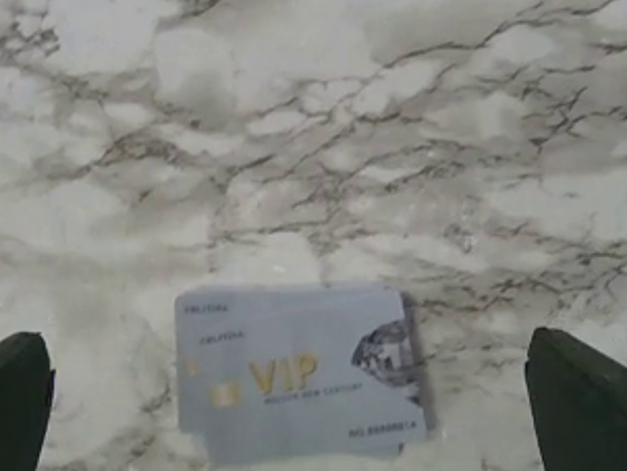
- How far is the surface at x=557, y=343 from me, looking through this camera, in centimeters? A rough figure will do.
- 13 centimeters
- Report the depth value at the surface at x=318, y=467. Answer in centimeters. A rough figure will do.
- 30 centimeters
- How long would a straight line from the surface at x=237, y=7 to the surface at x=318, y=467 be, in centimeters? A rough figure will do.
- 18 centimeters
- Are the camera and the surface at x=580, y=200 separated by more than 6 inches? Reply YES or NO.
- YES
